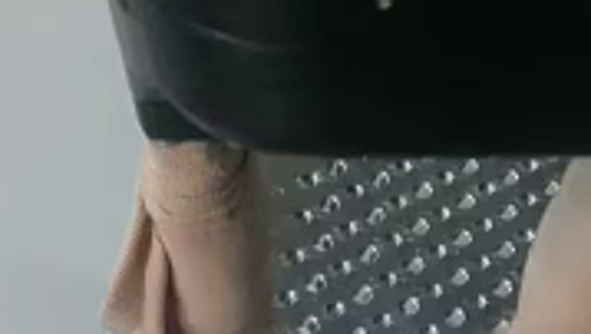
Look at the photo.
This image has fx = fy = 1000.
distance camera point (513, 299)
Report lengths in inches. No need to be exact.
17
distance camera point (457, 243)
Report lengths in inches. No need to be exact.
17
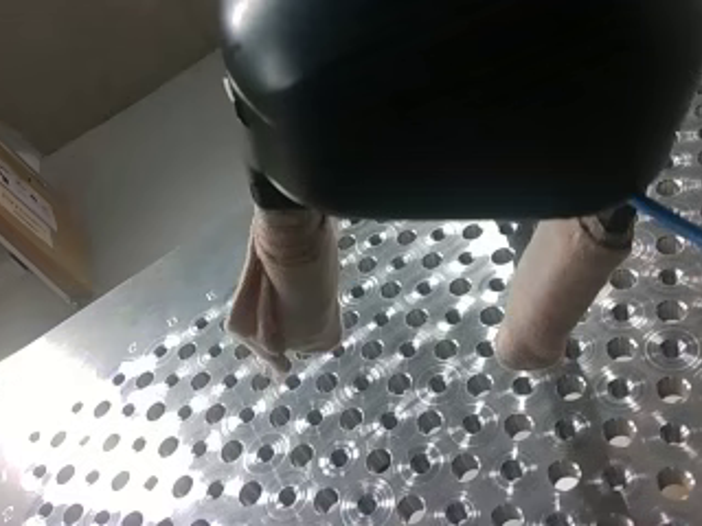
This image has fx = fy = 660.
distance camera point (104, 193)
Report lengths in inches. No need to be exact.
75
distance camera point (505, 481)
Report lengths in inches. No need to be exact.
7
